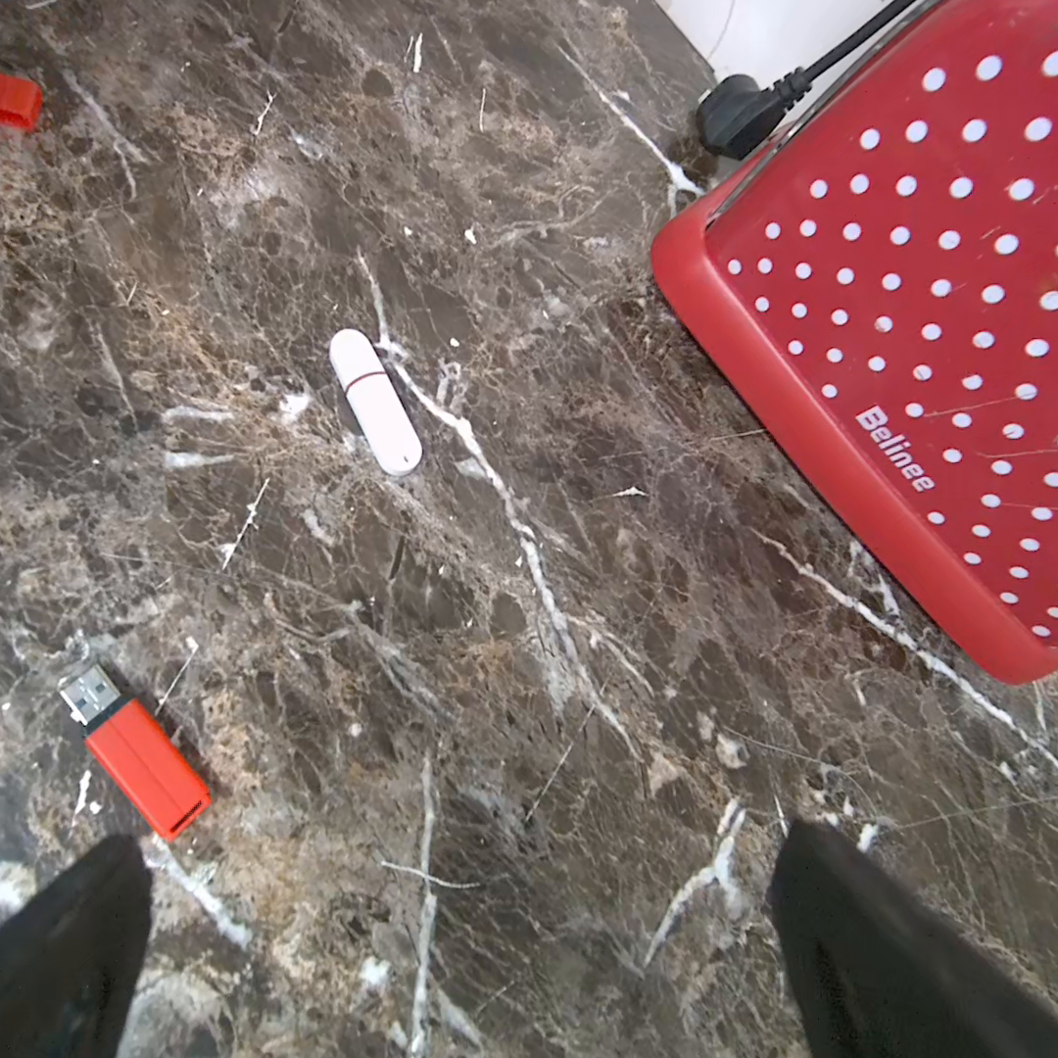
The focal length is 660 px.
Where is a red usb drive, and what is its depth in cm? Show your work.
Pixel: (127, 742)
Edge pixels: (75, 675), (191, 823)
Size in pixels = √((191 − 75)² + (823 − 675)²) = 188 px
Real size ≈ 5.5 cm
Distance from the camera = focal length × real size / size in pixels = 660 × 5.5 / 188 = 19.3 cm
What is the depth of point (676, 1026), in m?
0.235
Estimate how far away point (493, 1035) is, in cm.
21.4
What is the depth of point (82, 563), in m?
0.215
